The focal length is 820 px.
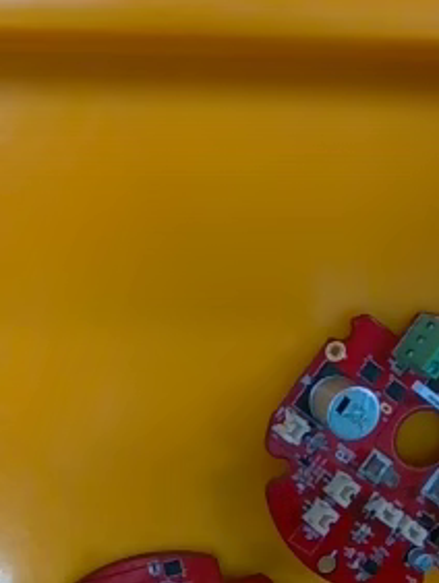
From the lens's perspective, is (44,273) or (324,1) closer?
(324,1)

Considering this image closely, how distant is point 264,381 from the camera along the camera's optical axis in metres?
0.258

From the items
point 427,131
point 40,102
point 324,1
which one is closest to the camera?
point 324,1

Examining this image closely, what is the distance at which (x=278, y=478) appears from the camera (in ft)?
0.841

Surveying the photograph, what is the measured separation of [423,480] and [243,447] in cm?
5.7

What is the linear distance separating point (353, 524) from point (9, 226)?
0.141 m

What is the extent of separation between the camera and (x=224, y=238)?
0.797 ft

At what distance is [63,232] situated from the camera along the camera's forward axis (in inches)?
9.17

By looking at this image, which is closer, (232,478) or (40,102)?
(40,102)

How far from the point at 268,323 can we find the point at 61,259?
0.066 m

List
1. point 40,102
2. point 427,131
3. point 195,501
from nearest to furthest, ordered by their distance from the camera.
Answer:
point 40,102 → point 427,131 → point 195,501

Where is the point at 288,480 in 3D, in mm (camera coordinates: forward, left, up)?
(255, -21, -58)

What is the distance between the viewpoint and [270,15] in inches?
6.54

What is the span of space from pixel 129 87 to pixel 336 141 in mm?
61

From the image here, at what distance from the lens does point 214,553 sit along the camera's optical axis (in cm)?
27.3

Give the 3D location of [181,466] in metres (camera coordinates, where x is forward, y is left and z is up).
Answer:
(0.261, 0.013, -0.056)

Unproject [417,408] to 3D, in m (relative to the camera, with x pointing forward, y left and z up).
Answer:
(0.264, -0.060, -0.036)

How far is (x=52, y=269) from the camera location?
236mm

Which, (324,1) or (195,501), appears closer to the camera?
(324,1)

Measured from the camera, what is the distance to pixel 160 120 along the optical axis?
230mm

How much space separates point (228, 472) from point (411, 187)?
0.104 meters

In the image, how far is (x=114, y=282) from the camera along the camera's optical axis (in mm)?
240
